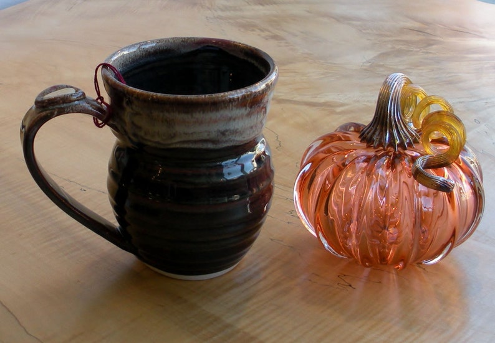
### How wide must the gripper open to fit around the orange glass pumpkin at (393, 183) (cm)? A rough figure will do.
approximately 10 cm

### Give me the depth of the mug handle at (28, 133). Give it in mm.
approximately 476 mm

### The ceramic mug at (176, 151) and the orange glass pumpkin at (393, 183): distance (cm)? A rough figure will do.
approximately 13 cm

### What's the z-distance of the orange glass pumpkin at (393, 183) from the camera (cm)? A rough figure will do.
approximately 52 cm

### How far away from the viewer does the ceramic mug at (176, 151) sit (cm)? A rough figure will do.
approximately 48 cm

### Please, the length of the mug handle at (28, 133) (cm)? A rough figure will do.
approximately 9 cm

